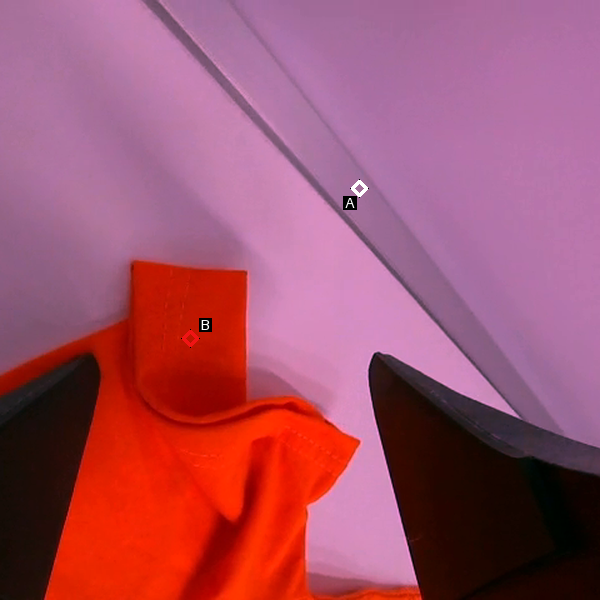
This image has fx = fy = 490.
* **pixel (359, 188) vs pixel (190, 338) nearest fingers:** pixel (190, 338)
